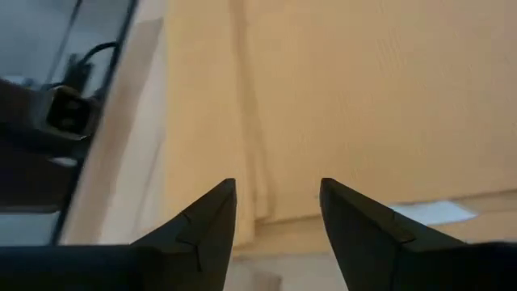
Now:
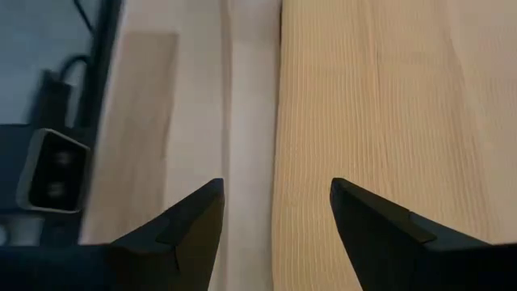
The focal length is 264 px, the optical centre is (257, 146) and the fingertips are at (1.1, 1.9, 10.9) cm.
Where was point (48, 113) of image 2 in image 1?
[67, 78]
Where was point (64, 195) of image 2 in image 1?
[74, 125]
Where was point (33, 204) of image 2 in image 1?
[48, 126]
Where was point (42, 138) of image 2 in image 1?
[55, 91]
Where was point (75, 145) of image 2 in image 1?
[83, 97]
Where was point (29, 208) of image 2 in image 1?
[44, 131]
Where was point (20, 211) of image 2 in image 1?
[37, 136]
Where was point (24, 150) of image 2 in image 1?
[44, 96]
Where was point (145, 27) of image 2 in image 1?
[147, 16]
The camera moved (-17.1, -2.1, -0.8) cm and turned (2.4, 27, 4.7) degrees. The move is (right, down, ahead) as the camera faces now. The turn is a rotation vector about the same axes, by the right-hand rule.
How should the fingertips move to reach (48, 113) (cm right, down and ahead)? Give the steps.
Match in image 1: (67, 78)
Lens distortion: small
Without the rotation = (67, 78) rotated by (-2.4, -27, -4.7) degrees = (-260, 78)
Disparity in x = -260 - 48 = -308 px
Pixels from centre = -260 - 257 = -517 px
Depth = (focal length * move right - pixels from centre * move ahead) / disparity = (264 * (-17.1) - (-517) * (-0.8)) / (-308) = (-4514.4 - 413.6) / (-308) = -4928 / (-308) = 16.0 cm
Right of the camera = (x - centre x) * depth / focal length = (48 - 257) * 16.0 / 264 = -12.7 cm
Down from the camera = (y - centre y) * depth / focal length = (113 - 146) * 16.0 / 264 = -2.0 cm
Offset = (right, down, depth) - fingertips = (-12.7, -2.0, 16.0) - (1.1, 1.9, 10.9) = (-13.8, -3.9, 5.1) cm
Between the fingers? no
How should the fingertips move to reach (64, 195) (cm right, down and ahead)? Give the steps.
Match in image 1: (74, 125)
Lens distortion: small
Without the rotation = (74, 125) rotated by (-2.4, -27, -4.7) degrees = (-235, 159)
Disparity in x = -235 - 64 = -299 px
Pixels from centre = -235 - 257 = -492 px
Depth = (focal length * move right - pixels from centre * move ahead) / disparity = (264 * (-17.1) - (-492) * (-0.8)) / (-299) = (-4514.4 - 393.6) / (-299) = -4908 / (-299) = 16.4 cm
Right of the camera ~ -12.2 cm
Down from the camera ~ 3.1 cm
Offset = (right, down, depth) - fingertips = (-12.2, 3.1, 16.4) - (1.1, 1.9, 10.9) = (-13.3, 1.2, 5.5) cm
Between the fingers? no
